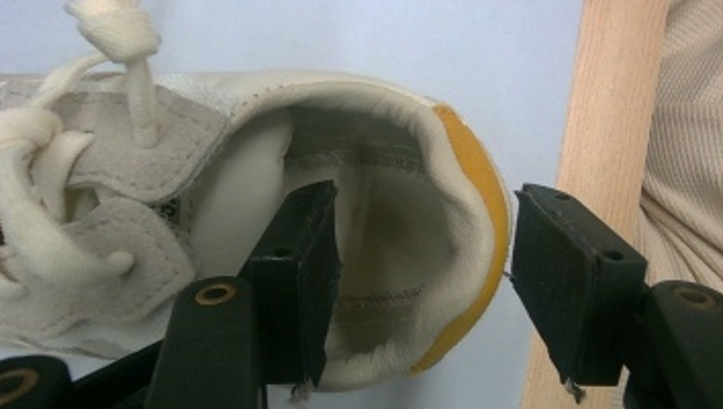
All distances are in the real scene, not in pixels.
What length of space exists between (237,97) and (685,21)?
0.807 ft

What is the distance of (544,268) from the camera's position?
0.086 meters

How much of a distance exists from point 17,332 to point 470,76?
0.134m

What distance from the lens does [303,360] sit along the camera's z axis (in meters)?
0.073

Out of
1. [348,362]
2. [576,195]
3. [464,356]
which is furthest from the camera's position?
[576,195]

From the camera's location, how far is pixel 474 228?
0.262 feet

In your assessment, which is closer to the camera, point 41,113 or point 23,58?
point 41,113

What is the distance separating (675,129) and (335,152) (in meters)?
0.180

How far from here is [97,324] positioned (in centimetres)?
9.3

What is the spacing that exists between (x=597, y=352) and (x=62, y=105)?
110mm

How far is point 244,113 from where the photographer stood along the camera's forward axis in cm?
8.9

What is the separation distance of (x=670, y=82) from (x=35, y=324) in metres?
0.269

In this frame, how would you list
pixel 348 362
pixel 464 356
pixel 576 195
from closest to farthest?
1. pixel 348 362
2. pixel 464 356
3. pixel 576 195

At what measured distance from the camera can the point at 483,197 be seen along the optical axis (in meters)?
0.081

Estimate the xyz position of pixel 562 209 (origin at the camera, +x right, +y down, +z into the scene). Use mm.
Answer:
(40, 1, 86)

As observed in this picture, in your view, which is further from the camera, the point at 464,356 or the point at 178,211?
the point at 464,356

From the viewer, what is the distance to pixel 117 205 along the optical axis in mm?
84

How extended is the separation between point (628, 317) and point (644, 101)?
0.128 m

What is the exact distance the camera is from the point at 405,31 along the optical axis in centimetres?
14.5

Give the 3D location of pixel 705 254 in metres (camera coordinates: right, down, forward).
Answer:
(0.162, 0.024, 0.198)

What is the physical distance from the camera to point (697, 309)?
62 mm

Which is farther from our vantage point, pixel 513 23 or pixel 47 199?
pixel 513 23

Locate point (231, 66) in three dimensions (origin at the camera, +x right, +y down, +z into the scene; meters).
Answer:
(-0.041, -0.044, 0.144)
